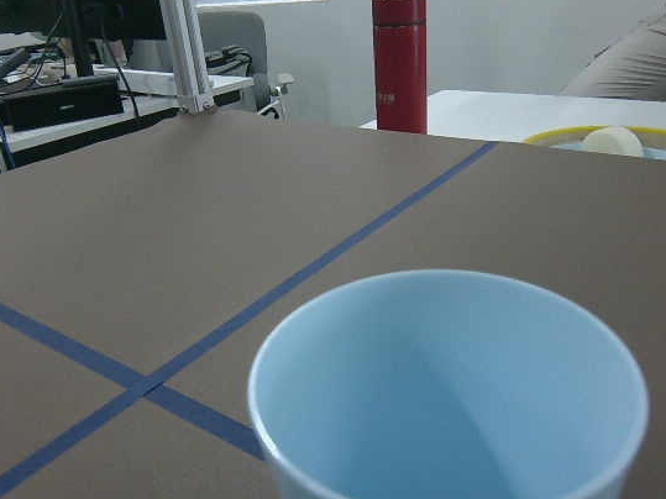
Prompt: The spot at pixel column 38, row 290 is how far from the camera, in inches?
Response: Somewhere near 13.8 inches.

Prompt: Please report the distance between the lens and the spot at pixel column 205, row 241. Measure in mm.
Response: Estimated at 396 millimeters.

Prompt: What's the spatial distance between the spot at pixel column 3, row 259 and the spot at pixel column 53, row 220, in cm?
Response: Somewhere around 6.7 centimeters.

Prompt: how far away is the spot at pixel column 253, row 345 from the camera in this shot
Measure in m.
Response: The spot at pixel column 253, row 345 sits about 0.280 meters away.

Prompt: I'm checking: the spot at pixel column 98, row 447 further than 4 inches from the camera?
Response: yes

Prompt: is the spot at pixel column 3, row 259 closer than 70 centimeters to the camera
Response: yes

